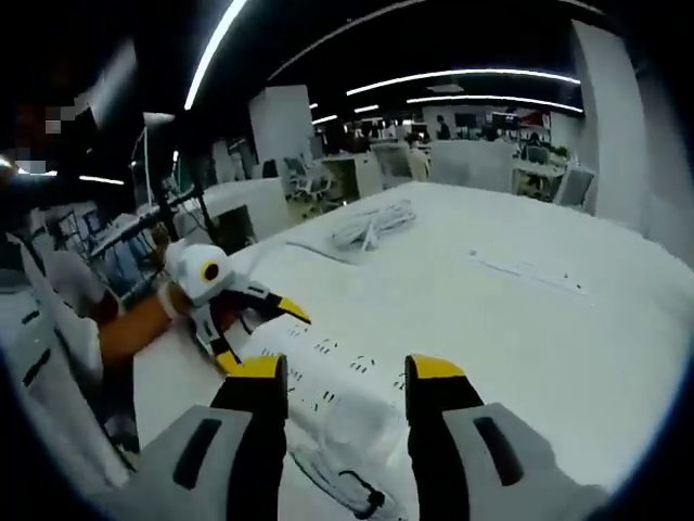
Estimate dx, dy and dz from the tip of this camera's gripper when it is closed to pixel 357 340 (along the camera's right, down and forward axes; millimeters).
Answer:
(2, 42, 142)

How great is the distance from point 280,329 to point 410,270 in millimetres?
238

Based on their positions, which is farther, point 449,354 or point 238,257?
point 238,257

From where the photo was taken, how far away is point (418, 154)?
5.916 feet

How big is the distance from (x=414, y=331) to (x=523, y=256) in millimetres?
305

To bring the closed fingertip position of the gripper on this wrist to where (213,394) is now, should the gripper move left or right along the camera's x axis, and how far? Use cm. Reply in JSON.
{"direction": "left", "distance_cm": 17.1}

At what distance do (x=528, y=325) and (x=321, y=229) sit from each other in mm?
531

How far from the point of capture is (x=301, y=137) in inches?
165.06

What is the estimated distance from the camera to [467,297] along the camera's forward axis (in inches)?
11.83

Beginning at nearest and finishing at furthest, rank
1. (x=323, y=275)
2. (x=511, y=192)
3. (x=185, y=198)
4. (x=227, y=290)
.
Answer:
(x=227, y=290)
(x=323, y=275)
(x=511, y=192)
(x=185, y=198)

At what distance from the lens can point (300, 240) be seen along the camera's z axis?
0.573 meters

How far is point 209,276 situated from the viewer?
0.256 meters

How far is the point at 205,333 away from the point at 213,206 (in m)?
1.840

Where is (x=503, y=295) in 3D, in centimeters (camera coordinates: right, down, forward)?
(23.7, 5.3, 28.6)

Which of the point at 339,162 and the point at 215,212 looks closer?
the point at 215,212

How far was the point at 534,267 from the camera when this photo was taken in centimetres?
32.7

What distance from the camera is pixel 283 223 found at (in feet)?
7.507

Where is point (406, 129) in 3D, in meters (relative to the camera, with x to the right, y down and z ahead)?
(1.380, -3.054, 4.593)

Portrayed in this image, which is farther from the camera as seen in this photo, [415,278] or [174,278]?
[415,278]

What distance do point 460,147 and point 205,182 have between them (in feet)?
16.831

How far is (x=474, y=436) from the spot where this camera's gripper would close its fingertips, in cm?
8.7

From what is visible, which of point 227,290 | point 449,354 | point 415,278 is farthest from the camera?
point 415,278

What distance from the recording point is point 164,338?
29.3 centimetres

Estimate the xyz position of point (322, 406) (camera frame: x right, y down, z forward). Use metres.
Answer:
(-0.023, 0.138, 0.185)

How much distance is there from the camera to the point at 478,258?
0.386 meters

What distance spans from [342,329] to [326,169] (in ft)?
12.115

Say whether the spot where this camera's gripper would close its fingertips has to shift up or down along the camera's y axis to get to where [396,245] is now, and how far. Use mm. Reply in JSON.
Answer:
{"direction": "up", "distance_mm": 87}
